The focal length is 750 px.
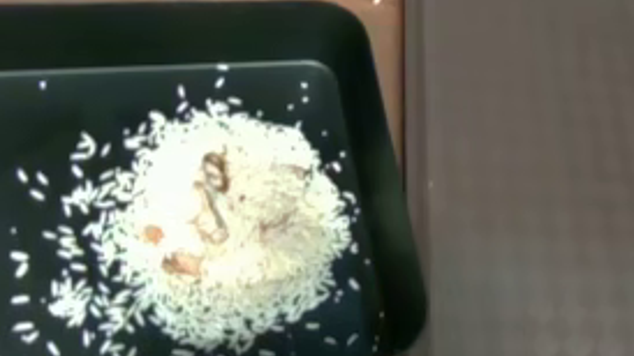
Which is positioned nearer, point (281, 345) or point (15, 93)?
point (281, 345)

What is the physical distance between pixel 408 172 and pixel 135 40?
0.500 ft

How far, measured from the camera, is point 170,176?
37.9 cm

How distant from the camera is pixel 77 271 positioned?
13.99 inches

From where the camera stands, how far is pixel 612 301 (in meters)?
0.373

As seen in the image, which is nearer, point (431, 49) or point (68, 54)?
point (68, 54)

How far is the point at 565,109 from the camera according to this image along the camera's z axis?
42.6 centimetres

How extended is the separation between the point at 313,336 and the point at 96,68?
6.93 inches

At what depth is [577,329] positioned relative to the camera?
364 millimetres

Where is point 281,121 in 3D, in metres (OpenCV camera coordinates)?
(-0.017, -0.030, 0.401)

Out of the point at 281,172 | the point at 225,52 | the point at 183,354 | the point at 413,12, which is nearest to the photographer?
the point at 183,354

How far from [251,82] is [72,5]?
0.092 m

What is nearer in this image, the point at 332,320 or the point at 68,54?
the point at 332,320

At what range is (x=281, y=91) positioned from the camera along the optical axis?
0.410 m

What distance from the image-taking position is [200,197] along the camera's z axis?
0.373 metres

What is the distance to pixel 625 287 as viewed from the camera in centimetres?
37.7

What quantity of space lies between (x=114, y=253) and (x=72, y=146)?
0.060m

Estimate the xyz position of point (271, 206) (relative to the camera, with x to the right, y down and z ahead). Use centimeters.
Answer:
(-2.0, 1.3, 36.6)

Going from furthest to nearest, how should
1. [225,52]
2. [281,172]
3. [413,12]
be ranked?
[413,12], [225,52], [281,172]

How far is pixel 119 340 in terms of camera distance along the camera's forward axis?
343 millimetres

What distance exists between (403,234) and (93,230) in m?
0.140

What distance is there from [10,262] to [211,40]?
0.140 m

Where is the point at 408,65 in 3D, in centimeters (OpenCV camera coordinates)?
(5.2, -6.3, 41.9)
